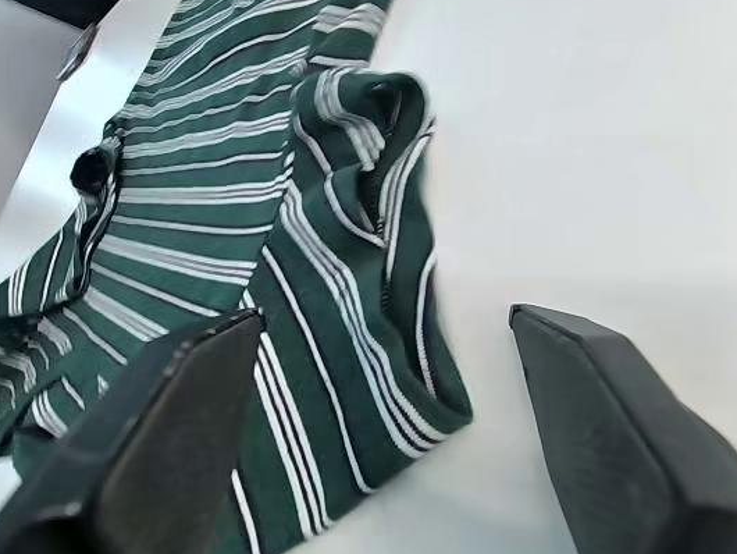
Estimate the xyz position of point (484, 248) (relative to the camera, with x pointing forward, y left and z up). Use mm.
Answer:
(113, -31, 8)

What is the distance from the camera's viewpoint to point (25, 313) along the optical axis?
322 mm

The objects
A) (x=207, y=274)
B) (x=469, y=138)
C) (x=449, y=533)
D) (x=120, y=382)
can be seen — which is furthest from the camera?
(x=207, y=274)

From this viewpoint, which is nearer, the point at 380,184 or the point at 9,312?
the point at 380,184

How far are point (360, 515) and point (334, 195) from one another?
0.097m

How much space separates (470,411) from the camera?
3.89 inches

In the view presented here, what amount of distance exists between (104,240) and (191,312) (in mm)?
156

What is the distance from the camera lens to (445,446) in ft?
0.327

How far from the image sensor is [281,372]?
136 millimetres

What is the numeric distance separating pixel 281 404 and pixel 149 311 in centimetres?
12.7

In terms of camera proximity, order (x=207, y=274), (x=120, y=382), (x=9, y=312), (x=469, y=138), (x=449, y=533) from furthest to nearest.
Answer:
(x=9, y=312)
(x=207, y=274)
(x=469, y=138)
(x=449, y=533)
(x=120, y=382)

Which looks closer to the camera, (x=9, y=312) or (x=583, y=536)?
(x=583, y=536)

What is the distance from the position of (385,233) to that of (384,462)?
6.6 centimetres

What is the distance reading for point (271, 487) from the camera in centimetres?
12.5

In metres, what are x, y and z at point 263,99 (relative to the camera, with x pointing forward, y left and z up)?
(0.214, 0.051, 0.086)

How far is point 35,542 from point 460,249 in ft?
0.338

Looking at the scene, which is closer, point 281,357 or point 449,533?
point 449,533

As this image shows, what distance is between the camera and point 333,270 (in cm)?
13.5

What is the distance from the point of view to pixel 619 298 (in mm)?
90

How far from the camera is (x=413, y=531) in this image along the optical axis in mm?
98

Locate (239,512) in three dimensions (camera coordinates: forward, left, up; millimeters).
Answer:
(129, 41, -74)

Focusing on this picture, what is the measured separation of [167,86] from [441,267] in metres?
0.304

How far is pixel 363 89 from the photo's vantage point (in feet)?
0.496
